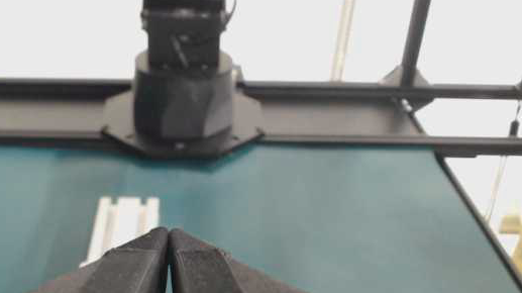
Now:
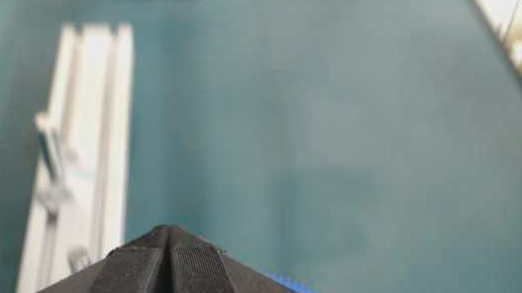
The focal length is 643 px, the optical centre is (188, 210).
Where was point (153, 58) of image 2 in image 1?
[177, 222]
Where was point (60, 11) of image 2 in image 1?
[98, 186]
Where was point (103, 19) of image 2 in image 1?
[135, 194]
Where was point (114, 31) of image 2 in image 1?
[144, 201]
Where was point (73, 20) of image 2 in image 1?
[109, 194]
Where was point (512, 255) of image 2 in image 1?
out of view
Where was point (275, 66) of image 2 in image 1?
[281, 229]
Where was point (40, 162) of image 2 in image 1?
out of view
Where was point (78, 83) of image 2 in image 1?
[112, 240]
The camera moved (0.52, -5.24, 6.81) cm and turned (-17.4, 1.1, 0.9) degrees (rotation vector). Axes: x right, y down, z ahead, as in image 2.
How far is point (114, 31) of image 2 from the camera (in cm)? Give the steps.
In image 1: (144, 201)
Lens distortion: small
Corrected for the turn = (144, 201) rotated by (17.4, -1.1, -0.9) degrees = (127, -1)
Disparity in y = -1 − 31 = -32 px
Pixels from centre = -1 − 210 = -211 px
Depth = (focal length × move down − pixels from centre × move ahead) ÷ disparity = (643 × (-5.24) − (-211) × 6.81) ÷ (-32) = (-3369.32 − (-1436.91)) ÷ (-32) = -1932.41 ÷ (-32) = 60.4 cm
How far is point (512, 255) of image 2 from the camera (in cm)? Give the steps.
In image 1: out of view, so can't triangulate
Estimated depth ≈ 42.7 cm
